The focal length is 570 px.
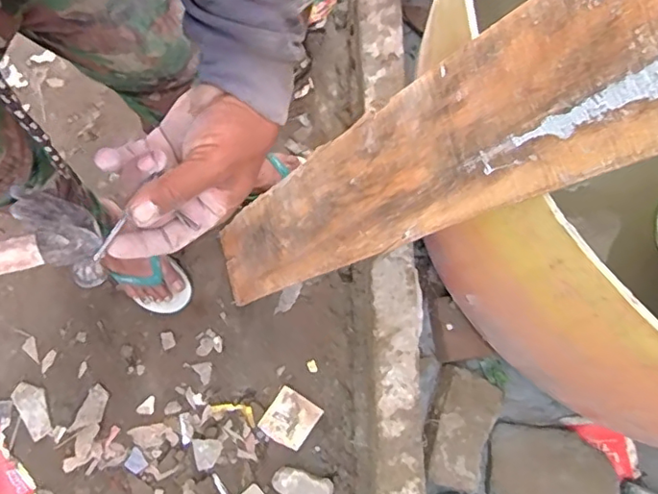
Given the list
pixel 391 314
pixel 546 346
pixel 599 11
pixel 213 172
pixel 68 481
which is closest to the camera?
pixel 213 172

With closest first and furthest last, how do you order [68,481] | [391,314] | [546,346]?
[546,346] < [391,314] < [68,481]

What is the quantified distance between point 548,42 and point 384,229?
30.1 cm

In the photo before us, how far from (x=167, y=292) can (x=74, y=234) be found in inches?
32.13

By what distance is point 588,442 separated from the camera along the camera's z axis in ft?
3.35

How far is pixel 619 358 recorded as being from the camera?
639mm

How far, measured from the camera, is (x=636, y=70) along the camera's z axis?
0.45 metres

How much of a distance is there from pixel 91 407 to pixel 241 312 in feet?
1.17

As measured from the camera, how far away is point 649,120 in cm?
45.2

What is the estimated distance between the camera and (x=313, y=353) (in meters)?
1.18

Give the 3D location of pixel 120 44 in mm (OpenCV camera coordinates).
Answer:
(-241, -234, 647)

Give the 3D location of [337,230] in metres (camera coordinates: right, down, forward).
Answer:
(0.012, -0.024, 0.823)

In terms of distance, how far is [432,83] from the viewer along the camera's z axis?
0.62m

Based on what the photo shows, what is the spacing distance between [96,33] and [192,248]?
0.64 metres

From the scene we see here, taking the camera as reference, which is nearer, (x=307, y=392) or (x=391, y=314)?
(x=391, y=314)

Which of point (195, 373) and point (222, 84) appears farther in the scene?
point (195, 373)

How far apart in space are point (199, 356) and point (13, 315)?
1.339 feet

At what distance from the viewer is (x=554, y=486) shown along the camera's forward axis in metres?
0.95

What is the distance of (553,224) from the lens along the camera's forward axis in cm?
56.5

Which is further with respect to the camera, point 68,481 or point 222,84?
point 68,481

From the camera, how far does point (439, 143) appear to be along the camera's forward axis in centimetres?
63.1

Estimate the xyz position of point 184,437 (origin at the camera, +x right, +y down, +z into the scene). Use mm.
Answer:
(-292, 386, 1149)

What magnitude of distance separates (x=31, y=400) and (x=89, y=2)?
881mm
